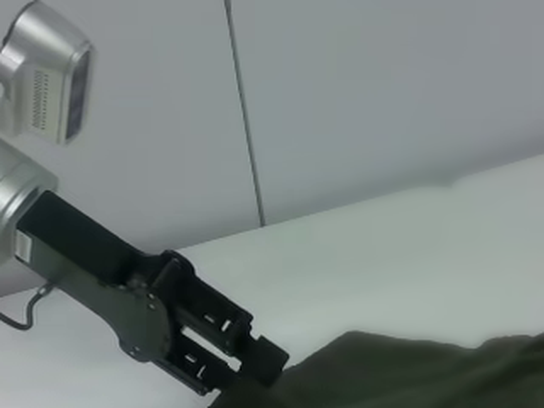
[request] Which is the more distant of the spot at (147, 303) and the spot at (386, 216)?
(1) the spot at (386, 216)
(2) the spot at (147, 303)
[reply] (1) the spot at (386, 216)
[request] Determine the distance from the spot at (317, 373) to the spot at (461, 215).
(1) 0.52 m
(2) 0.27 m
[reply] (2) 0.27 m
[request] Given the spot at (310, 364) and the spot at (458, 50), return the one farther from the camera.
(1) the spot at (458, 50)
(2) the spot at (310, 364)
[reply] (1) the spot at (458, 50)
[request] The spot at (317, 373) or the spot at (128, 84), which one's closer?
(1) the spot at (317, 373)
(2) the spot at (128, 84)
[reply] (1) the spot at (317, 373)
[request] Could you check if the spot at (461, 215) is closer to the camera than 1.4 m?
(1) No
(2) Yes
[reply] (2) Yes
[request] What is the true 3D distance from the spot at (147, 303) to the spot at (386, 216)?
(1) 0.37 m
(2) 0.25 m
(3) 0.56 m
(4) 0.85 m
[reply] (1) 0.37 m
